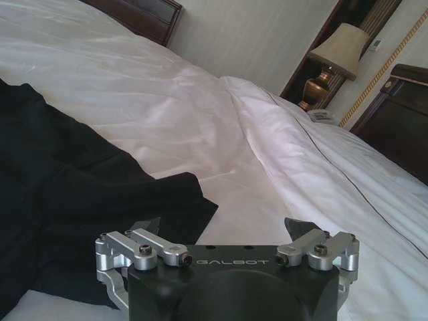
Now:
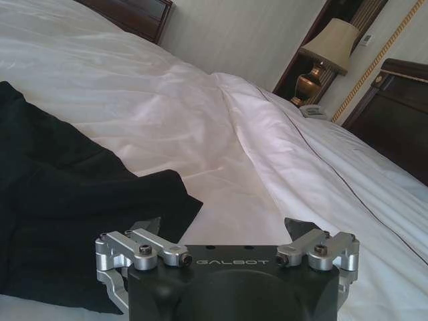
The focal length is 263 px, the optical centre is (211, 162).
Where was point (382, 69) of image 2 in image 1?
[391, 75]
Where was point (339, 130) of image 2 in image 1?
[347, 135]
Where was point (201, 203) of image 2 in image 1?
[216, 206]
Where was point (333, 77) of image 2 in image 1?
[341, 82]
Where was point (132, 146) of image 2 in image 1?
[147, 148]
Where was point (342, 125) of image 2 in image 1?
[350, 130]
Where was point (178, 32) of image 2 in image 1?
[186, 35]
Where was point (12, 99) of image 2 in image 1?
[33, 101]
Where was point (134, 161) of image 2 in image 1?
[149, 163]
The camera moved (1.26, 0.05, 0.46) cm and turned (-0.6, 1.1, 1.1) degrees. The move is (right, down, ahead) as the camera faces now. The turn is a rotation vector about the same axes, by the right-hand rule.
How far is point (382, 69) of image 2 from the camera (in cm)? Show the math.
In image 1: (391, 75)
Lens distortion: small
With the camera's turn undone = (391, 75) rotated by (0.6, -1.1, -1.1) degrees = (383, 70)
Parallax in x = 383 - 382 = 1 px, too small to triangulate
Estimated depth ~ 166.8 cm
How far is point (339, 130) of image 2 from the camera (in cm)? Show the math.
In image 1: (347, 135)
Lens distortion: small
With the camera's turn undone = (347, 135) rotated by (0.6, -1.1, -1.1) degrees = (340, 130)
Parallax in x = 340 - 339 = 1 px, too small to triangulate
Estimated depth ~ 146.4 cm
